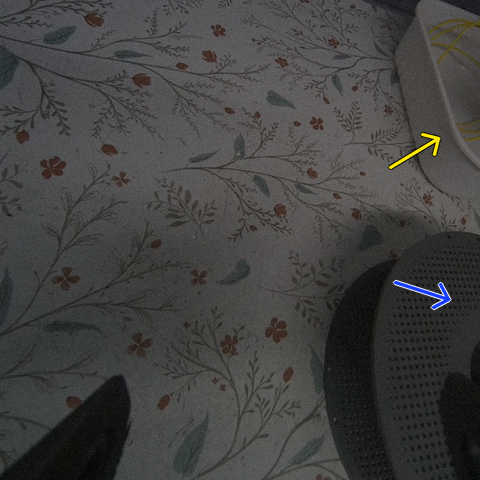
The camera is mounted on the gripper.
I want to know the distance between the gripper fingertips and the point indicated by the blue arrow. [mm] Distance is 172 mm.
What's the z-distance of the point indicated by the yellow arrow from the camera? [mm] 331 mm.
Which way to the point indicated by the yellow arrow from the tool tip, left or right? I'd say right.
